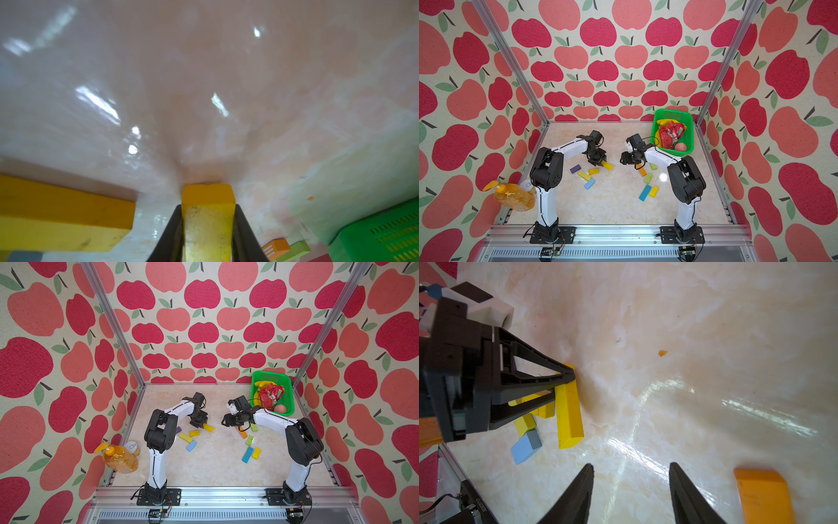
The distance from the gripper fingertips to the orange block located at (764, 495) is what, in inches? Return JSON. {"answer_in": 3.9}
